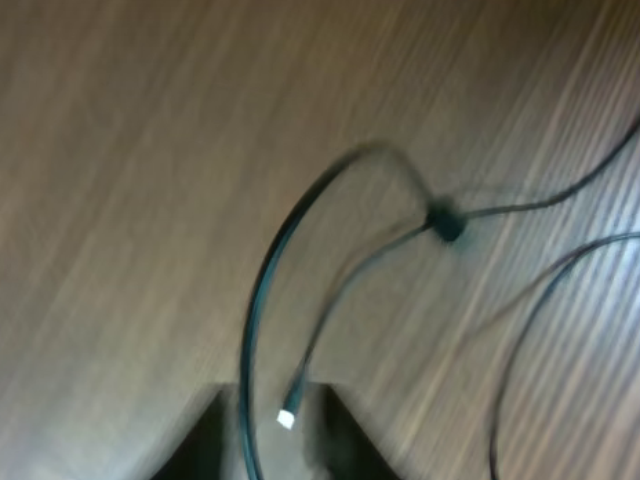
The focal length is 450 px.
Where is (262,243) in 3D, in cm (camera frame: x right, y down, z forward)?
(-4.0, 0.2, 30.7)

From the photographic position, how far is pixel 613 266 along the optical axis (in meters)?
0.300

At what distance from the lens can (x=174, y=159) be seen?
1.028ft

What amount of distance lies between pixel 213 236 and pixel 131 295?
0.072m

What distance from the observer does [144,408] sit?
300 millimetres

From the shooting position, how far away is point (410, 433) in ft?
0.965

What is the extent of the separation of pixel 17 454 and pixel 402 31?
406mm

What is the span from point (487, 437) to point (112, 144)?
32.5cm

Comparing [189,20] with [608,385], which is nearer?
[608,385]

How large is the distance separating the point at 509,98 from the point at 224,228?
211 mm

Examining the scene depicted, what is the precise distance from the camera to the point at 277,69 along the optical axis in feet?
1.038

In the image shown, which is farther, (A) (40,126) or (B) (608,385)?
(A) (40,126)

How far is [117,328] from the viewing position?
0.305 m

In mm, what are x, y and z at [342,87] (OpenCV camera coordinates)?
(15, -106, 314)

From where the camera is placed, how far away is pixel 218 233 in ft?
1.010

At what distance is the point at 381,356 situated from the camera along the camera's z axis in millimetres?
298

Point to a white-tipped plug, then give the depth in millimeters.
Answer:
[288,417], 297 millimeters

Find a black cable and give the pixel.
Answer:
(254, 311)
